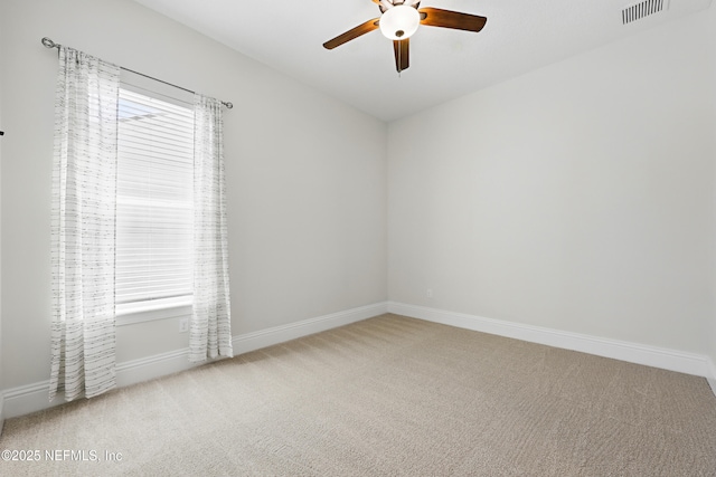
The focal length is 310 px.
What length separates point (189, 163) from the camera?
108 inches

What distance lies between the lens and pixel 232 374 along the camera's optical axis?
101 inches

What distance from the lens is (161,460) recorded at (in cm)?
155

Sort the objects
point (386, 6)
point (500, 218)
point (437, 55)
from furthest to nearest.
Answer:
point (500, 218) → point (437, 55) → point (386, 6)

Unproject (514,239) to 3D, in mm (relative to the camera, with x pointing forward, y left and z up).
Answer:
(3531, -1778, -13)

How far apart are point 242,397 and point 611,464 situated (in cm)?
217

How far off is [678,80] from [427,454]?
11.6 ft

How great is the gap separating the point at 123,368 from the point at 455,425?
7.88 feet

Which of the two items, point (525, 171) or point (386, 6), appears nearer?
point (386, 6)

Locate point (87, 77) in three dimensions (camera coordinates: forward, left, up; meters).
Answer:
(2.15, 1.88, 1.12)

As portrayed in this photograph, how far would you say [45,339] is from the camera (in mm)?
2039

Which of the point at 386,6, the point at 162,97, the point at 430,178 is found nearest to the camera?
the point at 386,6

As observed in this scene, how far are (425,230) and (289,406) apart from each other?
2.93m

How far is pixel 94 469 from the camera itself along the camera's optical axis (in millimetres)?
1487

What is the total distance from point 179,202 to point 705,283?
4.40 meters

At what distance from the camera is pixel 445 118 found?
13.5 ft

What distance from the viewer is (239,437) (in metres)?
1.74

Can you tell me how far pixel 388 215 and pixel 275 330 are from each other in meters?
2.40

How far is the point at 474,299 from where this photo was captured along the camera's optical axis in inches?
151

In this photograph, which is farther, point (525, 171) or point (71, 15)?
point (525, 171)

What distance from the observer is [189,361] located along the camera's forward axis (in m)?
2.66

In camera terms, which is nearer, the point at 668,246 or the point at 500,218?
the point at 668,246

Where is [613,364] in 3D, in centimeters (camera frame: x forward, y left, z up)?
(273, -225, -111)
